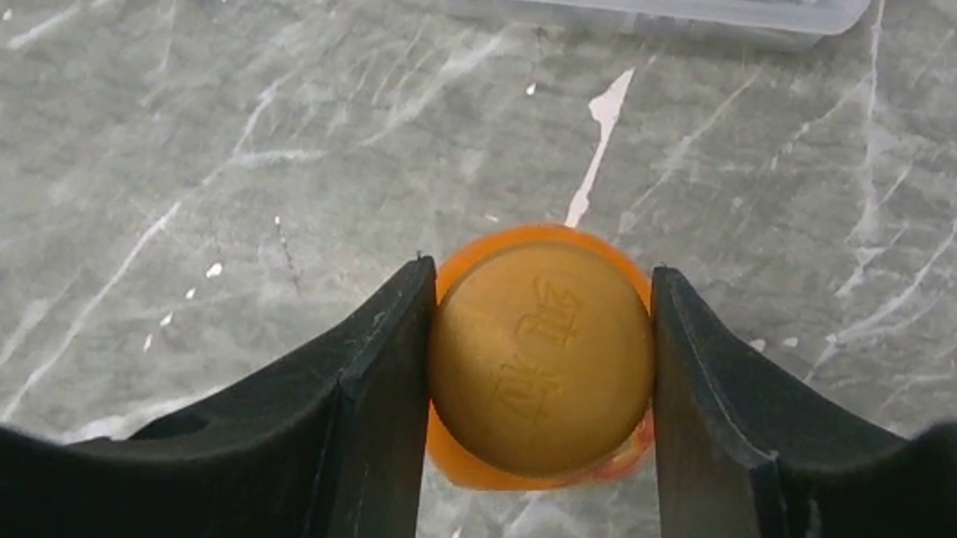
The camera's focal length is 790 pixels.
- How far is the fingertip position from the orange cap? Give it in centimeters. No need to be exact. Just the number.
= 2
